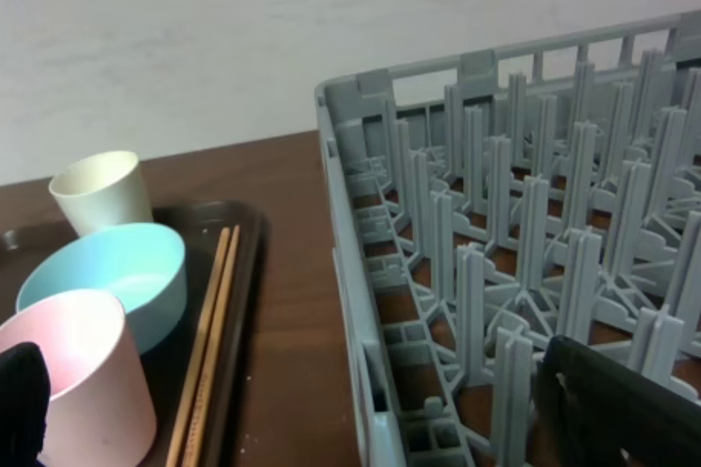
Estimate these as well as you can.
the pink cup at x=98, y=437 in-plane gripper correction:
8.6 centimetres left, 12.2 centimetres down
